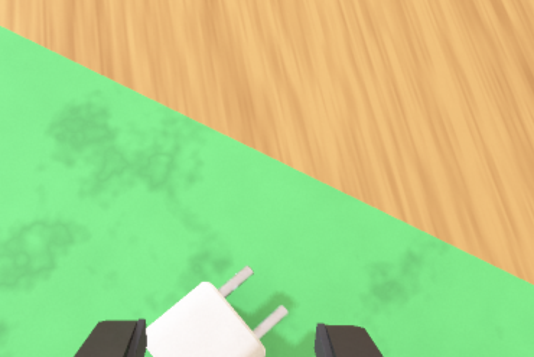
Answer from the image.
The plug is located 2.7 in from the end effector's fingertips.
